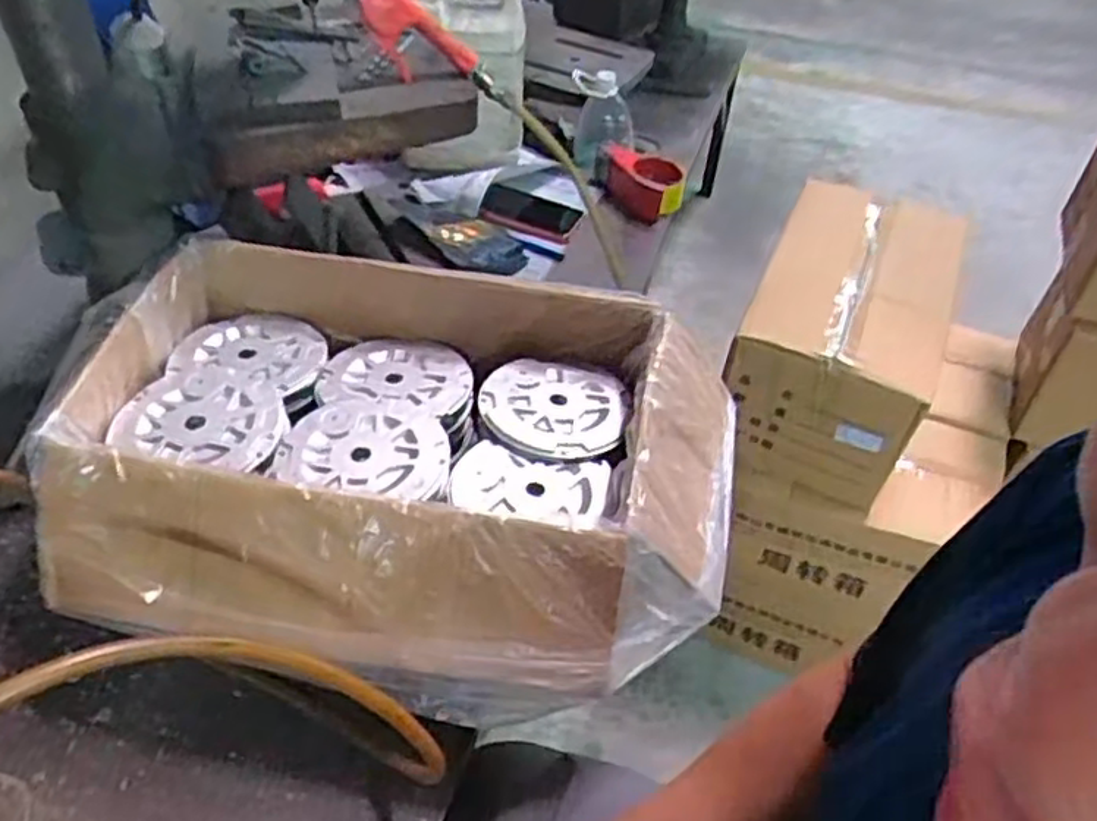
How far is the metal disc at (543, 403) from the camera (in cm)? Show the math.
Opposite edges: (476, 397), (627, 422)
Actual size: about 13.4 cm
Size in the image = sqrt((627 - 476)^2 + (422 - 397)^2) = 153 px
Focal length: about 870 px
Depth = focal length * actual size / size in the image = 870 * 13.4 / 153 = 76.2 cm
